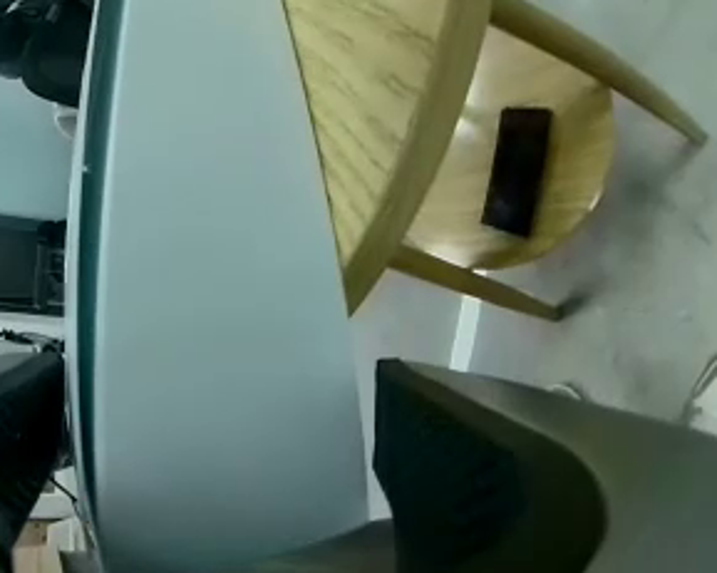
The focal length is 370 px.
is the camera less than 200 cm away from pixel [3, 279]
no

please estimate depth for pixel [60, 97]
61.7 cm

Guess how far pixel [23, 174] is from the lens.
267.6 cm

30 cm — is pixel [18, 48] closer than that to the camera?
no

Does the camera see pixel [53, 38] from a shorter distance than pixel [21, 187]?
yes

Can you tell how far pixel [48, 6] is from the camera?
56.4 cm

